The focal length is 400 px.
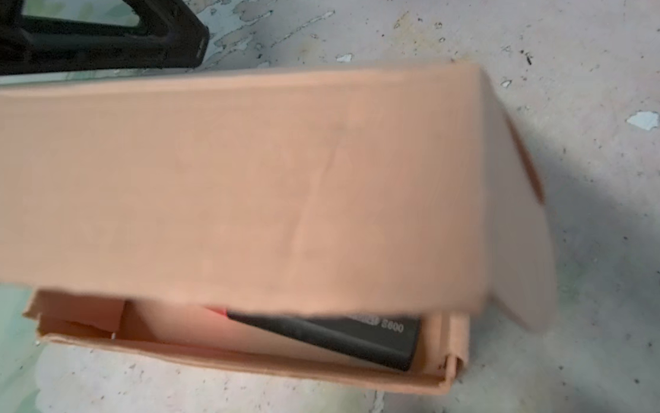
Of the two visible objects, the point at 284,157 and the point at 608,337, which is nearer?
the point at 284,157

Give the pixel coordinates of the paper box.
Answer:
(177,183)

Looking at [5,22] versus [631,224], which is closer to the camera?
[5,22]

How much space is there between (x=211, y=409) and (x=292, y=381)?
0.034 meters

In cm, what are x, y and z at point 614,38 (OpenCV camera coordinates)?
(14.1, -7.7, 19.2)

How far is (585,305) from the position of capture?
14.4cm

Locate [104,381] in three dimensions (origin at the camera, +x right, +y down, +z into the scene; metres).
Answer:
(-0.096, 0.070, 0.176)

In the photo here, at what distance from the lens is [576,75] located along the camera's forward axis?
0.617 ft

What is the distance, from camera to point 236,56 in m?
0.250

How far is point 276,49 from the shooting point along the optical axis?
0.805 ft

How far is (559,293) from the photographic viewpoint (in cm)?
14.7

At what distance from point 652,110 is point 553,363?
0.383 feet

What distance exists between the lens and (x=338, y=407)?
0.148 metres

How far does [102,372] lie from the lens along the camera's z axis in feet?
0.586

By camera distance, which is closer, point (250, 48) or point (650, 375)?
point (650, 375)

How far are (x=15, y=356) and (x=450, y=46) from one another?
0.257 meters

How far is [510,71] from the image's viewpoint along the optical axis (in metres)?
0.198

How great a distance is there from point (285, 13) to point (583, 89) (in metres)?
0.175
